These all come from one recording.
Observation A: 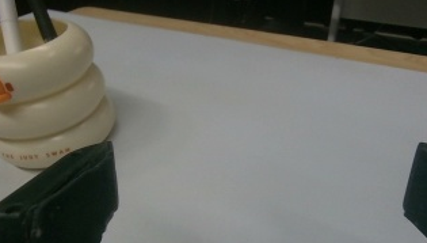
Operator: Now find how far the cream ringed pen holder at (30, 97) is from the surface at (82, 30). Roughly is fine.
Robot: About 3 inches.
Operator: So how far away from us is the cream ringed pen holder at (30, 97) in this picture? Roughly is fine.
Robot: About 8 inches.
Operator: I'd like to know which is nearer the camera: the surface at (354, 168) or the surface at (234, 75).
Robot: The surface at (354, 168).
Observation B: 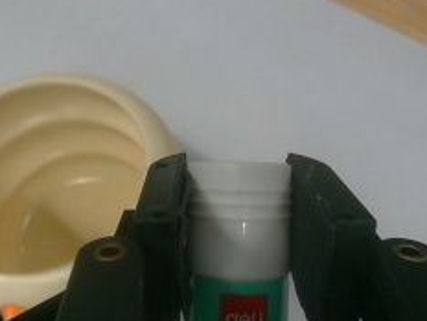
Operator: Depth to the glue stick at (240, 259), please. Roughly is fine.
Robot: About 3 inches.
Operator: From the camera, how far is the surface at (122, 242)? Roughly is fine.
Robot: About 3 inches.
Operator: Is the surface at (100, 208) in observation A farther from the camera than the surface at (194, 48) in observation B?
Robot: No.
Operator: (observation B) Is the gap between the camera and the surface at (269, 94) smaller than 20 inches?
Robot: Yes.
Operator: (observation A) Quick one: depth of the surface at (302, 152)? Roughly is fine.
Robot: About 10 inches.
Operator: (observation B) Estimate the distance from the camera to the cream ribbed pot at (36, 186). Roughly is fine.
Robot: About 8 inches.
